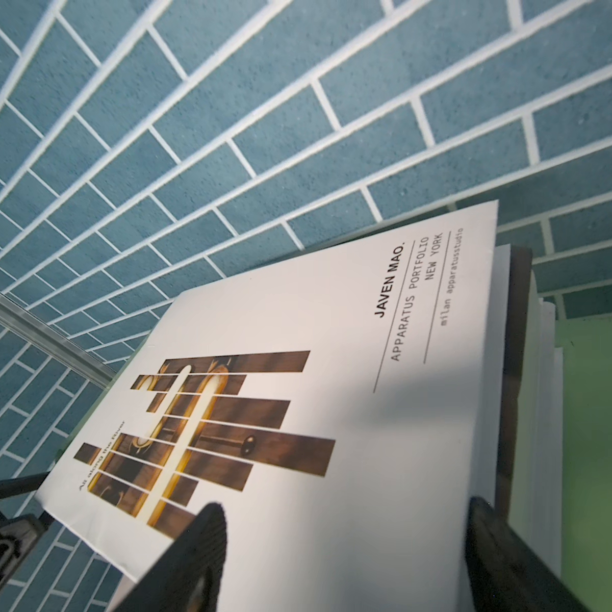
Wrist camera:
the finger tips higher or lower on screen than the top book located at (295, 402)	lower
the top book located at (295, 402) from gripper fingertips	6.2 cm
